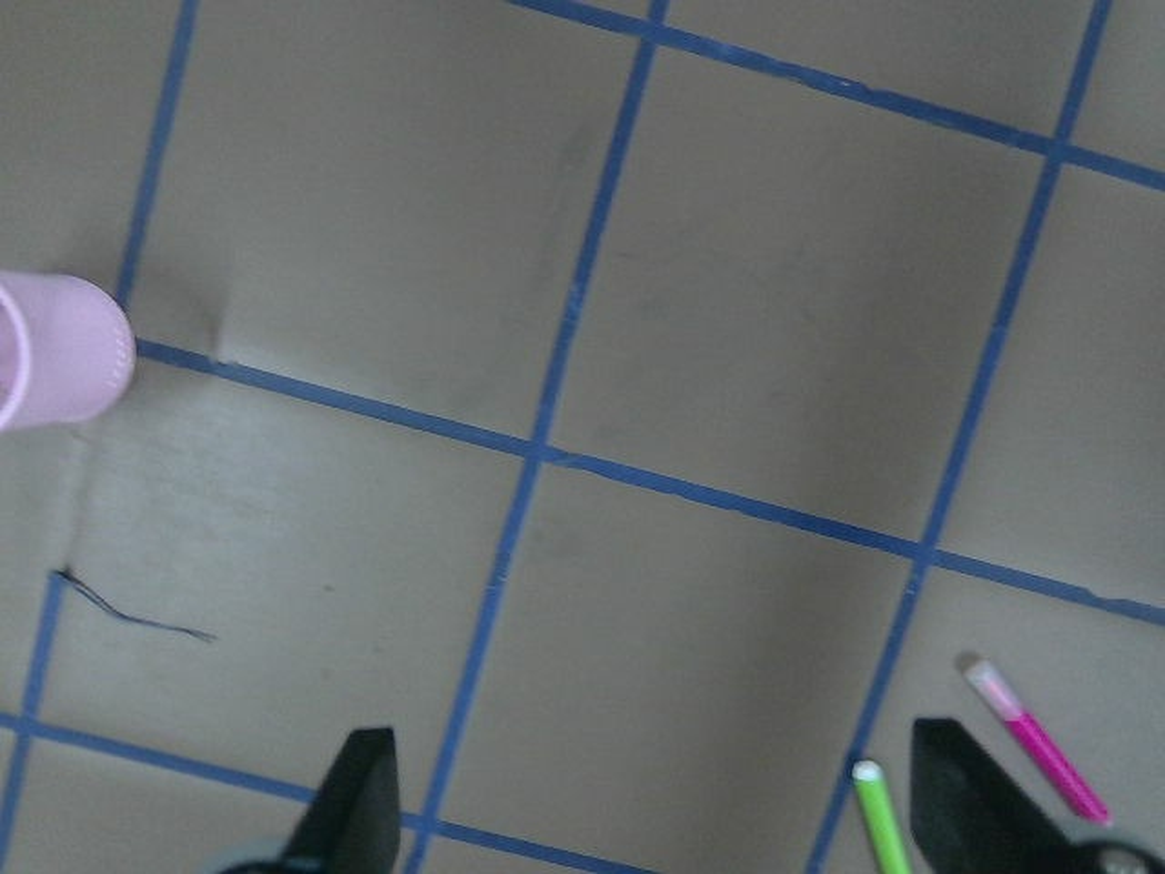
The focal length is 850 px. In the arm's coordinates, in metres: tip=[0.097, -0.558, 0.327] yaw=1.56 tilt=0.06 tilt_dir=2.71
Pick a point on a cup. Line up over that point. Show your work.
Cup: pixel (66, 337)
Going straight down, the gripper lands at: (595, 504)
Offset right in the image ≈ -0.257 m
Offset up in the image ≈ 0.097 m
Image right, in the arm's axes = (cos(yaw), sin(yaw)) = (cos(1.56), sin(1.56)) = (0.011, 1.000)
Image up, in the arm's axes = (-sin(yaw), cos(yaw)) = (-1.000, 0.011)
Move = offset right × image right + offset up × image up = -0.257 × (0.011, 1.000) + 0.097 × (-1.000, 0.011) = (-0.100, -0.256) m
Target = tip + move = (0.097, -0.558) + (-0.100, -0.256) = (-0.003, -0.814) m
Length of the move = √((-0.100)² + (-0.256)²) = 0.275 m
Lined up to begin with (within 0.02 m)? 0.275 ≥ 0.02, so no
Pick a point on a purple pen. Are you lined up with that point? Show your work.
Purple pen: pixel (980, 672)
Going straight down, the gripper lands at: (595, 504)
Offset right in the image ≈ 0.226 m
Offset up in the image ≈ -0.107 m
Image right, in the arm's axes = (cos(yaw), sin(yaw)) = (cos(1.56), sin(1.56)) = (0.011, 1.000)
Image up, in the arm's axes = (-sin(yaw), cos(yaw)) = (-1.000, 0.011)
Move = offset right × image right + offset up × image up = 0.226 × (0.011, 1.000) + (-0.107) × (-1.000, 0.011) = (0.109, 0.225) m
Target = tip + move = (0.097, -0.558) + (0.109, 0.225) = (0.206, -0.333) m
Length of the move = √(0.109² + 0.225²) = 0.250 m
Lined up (within 0.02 m)? 0.250 ≥ 0.02, so no
